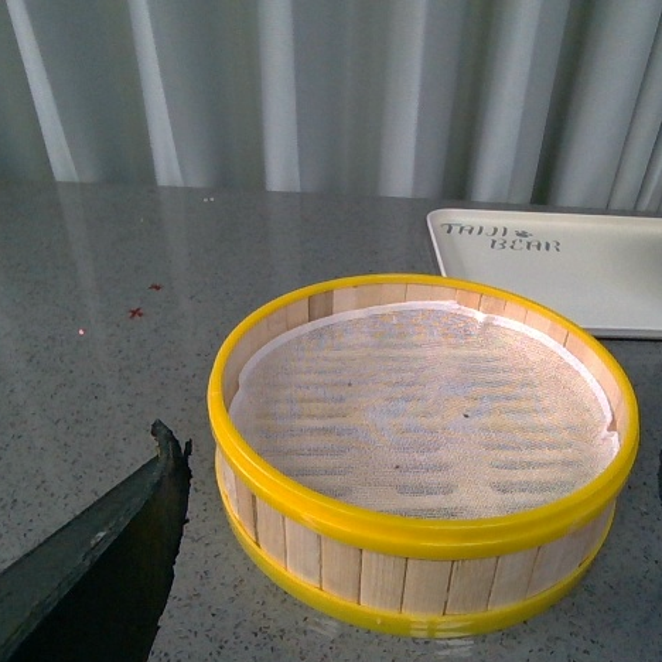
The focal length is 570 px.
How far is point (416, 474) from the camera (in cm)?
28.7
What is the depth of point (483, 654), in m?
0.237
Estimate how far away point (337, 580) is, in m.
0.230
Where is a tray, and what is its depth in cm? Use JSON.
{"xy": [628, 276], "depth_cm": 57.0}
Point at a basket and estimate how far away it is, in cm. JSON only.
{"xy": [417, 569], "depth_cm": 21.4}
